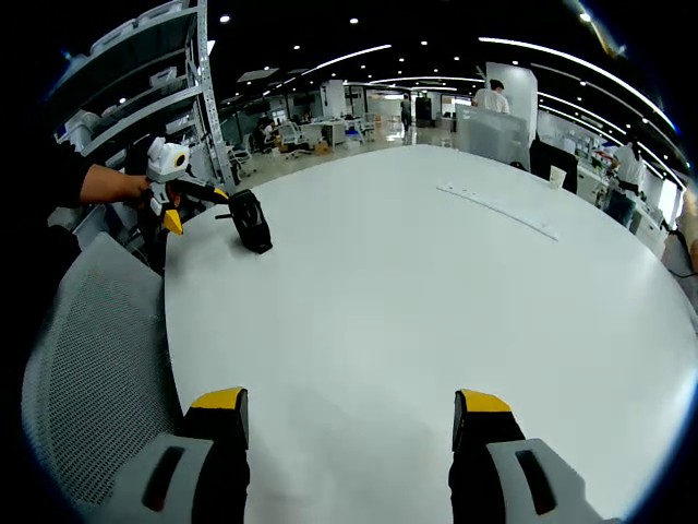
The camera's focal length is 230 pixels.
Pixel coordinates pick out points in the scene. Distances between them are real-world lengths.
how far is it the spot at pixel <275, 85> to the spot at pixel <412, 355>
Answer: ~658.3 cm
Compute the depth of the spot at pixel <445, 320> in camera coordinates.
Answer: ~20.4 cm
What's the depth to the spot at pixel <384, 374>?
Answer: ~17.4 cm
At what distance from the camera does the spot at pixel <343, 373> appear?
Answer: ~17.8 cm
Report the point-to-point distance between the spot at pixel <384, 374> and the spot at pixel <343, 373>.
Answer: ~3.4 cm
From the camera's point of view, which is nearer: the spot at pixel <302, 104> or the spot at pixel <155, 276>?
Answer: the spot at pixel <155, 276>
